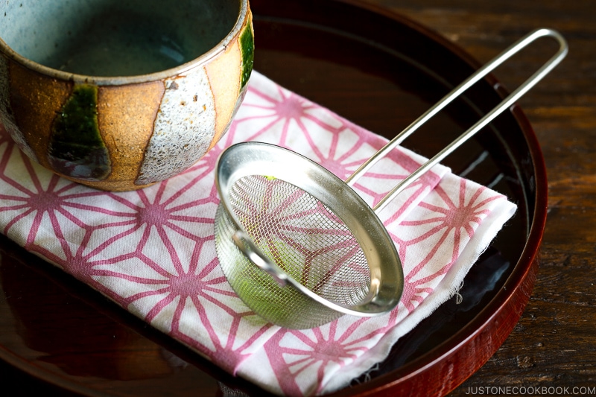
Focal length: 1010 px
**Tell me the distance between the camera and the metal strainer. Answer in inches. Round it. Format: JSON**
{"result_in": 13}

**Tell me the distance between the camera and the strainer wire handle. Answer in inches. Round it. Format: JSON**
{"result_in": 14}

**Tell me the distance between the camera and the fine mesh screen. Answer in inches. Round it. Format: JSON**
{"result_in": 13}

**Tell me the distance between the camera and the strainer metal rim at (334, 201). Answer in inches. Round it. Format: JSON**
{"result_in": 13}

